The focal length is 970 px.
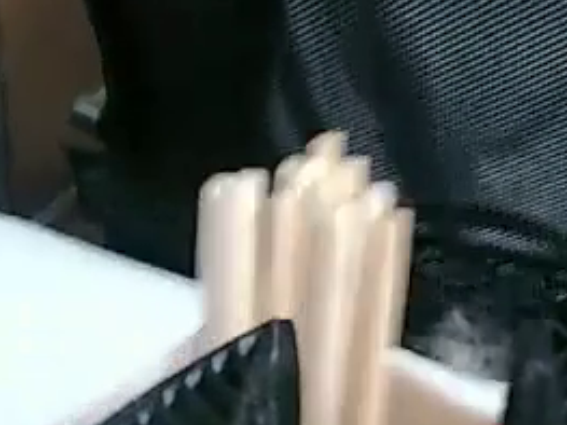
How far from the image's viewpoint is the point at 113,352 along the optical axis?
39.3 cm

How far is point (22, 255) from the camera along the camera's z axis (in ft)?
1.43

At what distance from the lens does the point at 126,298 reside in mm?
419

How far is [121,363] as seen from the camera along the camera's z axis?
0.39m

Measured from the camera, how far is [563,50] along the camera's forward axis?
51.7 centimetres

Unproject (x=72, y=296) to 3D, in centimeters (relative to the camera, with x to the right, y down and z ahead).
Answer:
(-8.8, 3.5, 41.7)

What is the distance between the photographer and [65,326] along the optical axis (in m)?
0.40

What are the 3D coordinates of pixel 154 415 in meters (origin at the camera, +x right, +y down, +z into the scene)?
(-0.014, 0.023, 0.111)

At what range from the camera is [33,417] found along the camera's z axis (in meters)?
0.36

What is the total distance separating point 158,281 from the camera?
0.43 meters

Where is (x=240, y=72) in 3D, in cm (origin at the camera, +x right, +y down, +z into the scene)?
(-2.8, -9.1, 63.1)

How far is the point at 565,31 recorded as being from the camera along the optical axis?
0.51 meters
